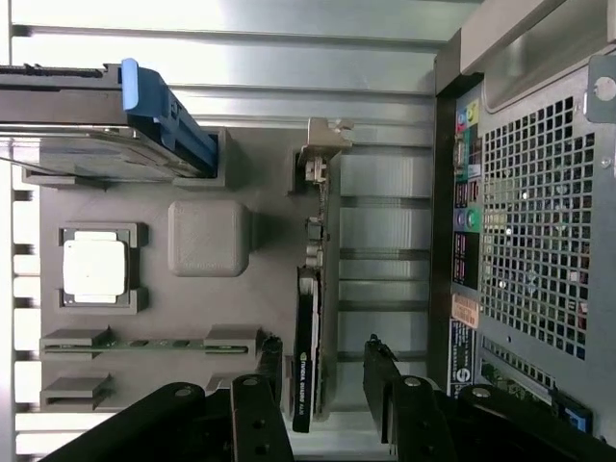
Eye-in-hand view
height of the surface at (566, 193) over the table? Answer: 12.9 cm
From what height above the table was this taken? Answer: 28.4 cm
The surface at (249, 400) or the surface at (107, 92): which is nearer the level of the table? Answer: The surface at (107, 92)
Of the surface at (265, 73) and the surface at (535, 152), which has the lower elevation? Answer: The surface at (265, 73)
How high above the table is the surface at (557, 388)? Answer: 12.9 cm
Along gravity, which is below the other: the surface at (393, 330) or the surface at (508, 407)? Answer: The surface at (393, 330)
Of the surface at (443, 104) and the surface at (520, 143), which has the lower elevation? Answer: The surface at (443, 104)
